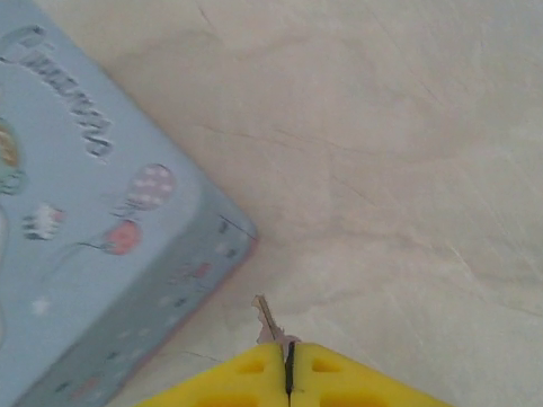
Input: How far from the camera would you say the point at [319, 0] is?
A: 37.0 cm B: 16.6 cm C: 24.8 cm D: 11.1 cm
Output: C
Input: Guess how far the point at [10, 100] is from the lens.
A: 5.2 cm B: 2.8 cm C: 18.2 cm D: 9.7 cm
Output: C
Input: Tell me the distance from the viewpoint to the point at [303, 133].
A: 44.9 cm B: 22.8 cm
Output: B
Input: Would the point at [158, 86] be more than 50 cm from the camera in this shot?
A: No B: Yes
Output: A
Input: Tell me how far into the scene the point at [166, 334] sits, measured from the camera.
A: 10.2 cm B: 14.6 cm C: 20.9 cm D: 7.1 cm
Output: C
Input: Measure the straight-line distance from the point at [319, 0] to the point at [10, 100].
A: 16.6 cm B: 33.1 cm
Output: A
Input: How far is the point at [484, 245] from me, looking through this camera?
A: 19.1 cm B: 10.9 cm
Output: A
